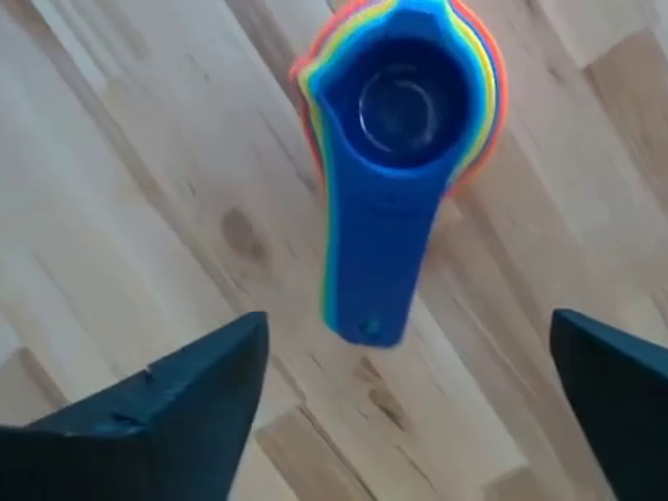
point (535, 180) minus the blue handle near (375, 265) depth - 0.046 m
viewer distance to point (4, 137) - 0.273 m
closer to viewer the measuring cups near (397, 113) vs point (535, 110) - the measuring cups near (397, 113)
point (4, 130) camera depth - 0.272 m
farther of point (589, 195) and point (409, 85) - point (589, 195)
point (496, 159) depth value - 0.231 m
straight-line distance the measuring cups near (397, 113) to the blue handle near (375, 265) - 0.061 m
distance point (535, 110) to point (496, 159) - 0.031 m
